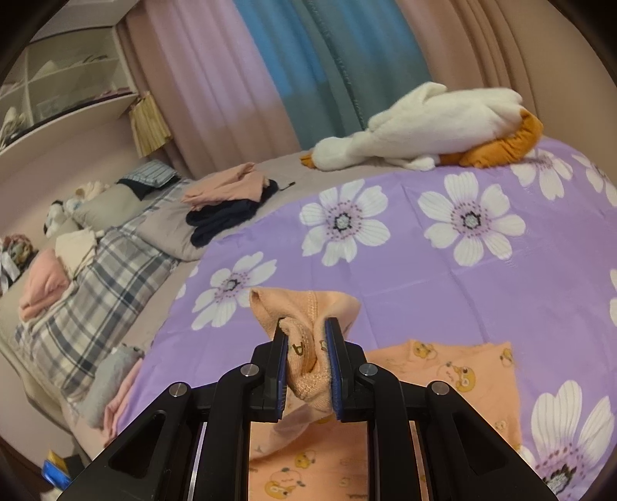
Q1. Looking at this photo, what's the depth of point x=161, y=182? In centimetres, please.
A1. about 109.7 cm

Q2. Looking at this photo, what's the depth of point x=297, y=232? In centimetres, please.
A2. about 61.1 cm

Q3. Looking at this photo, what's the depth of point x=189, y=212? In centimetres, please.
A3. about 71.6 cm

Q4. Looking at this photo, what's the depth of point x=194, y=125? In centimetres, please.
A4. about 120.6 cm

Q5. Looking at this photo, what's the depth of point x=107, y=302? In centimetres, please.
A5. about 56.7 cm

Q6. Looking at this photo, what's the depth of point x=222, y=129? In centimetres, please.
A6. about 123.2 cm

